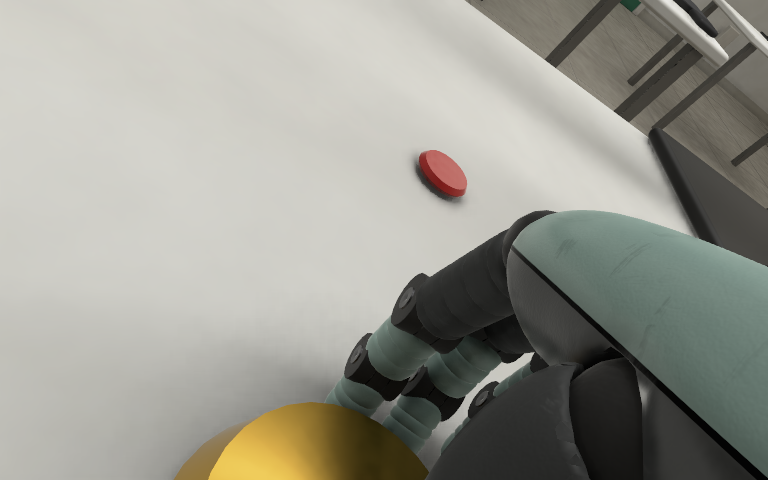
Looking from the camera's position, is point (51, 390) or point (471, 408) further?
point (471, 408)

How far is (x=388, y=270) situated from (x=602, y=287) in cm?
16.8

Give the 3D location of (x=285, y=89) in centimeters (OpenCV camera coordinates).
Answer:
(-4.4, -6.8, 28.9)

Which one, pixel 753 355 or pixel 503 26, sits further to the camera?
pixel 503 26

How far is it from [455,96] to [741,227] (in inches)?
12.95

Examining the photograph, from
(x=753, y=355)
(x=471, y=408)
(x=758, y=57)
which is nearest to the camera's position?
(x=753, y=355)

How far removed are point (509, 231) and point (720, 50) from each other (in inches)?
75.29

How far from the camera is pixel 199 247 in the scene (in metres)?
0.20

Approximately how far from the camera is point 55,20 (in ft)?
0.74

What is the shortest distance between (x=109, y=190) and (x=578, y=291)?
0.15m

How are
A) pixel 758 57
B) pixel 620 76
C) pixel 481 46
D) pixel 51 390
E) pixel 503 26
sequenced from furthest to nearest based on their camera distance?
pixel 758 57 → pixel 620 76 → pixel 503 26 → pixel 481 46 → pixel 51 390

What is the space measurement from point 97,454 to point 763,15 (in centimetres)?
827.8

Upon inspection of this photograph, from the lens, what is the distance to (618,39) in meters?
5.34

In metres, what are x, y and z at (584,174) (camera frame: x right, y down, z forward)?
(0.142, -0.046, 0.458)

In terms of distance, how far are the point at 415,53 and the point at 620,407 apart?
364mm

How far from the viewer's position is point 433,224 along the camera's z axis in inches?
11.54

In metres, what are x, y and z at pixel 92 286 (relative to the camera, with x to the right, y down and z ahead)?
(-0.077, 0.012, 0.171)

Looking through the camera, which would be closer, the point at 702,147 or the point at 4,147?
the point at 4,147

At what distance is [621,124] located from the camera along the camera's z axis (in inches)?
23.91

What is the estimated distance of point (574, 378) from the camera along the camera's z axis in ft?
0.28

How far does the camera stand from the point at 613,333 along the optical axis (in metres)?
0.08

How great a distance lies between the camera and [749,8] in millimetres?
6848

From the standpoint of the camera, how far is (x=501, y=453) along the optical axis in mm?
76
